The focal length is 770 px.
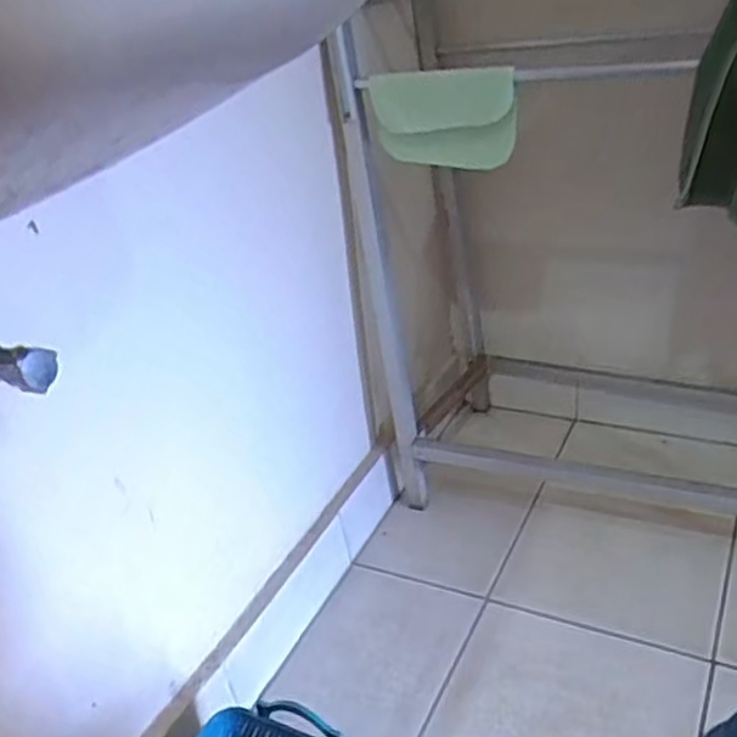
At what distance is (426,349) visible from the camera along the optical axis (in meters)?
1.541

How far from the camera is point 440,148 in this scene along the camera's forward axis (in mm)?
987

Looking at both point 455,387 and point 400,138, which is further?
point 455,387

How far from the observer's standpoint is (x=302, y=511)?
3.672ft

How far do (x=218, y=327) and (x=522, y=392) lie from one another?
67.0cm

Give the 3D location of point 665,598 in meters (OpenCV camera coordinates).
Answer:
(0.419, 0.325, 1.087)

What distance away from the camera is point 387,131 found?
3.328 ft

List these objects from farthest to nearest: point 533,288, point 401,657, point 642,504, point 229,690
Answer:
point 533,288
point 642,504
point 401,657
point 229,690

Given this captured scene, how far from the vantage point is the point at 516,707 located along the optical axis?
3.110 ft

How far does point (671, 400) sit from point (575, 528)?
0.298m

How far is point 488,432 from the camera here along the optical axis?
1.539m

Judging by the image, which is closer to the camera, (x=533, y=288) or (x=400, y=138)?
(x=400, y=138)

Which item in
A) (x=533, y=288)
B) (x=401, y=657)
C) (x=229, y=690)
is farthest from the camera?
(x=533, y=288)

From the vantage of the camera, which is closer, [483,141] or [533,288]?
[483,141]

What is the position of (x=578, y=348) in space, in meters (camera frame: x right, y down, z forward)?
(0.416, -0.040, 1.530)

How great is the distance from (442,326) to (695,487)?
1.983 feet

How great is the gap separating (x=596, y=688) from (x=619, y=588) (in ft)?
0.649

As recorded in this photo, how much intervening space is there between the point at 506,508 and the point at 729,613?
353 mm

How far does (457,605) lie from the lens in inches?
43.72

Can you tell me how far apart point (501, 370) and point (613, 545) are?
16.13 inches

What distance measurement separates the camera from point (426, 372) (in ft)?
5.195

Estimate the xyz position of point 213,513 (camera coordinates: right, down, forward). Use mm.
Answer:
(-201, 189, 1002)

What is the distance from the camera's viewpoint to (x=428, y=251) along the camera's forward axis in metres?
1.323
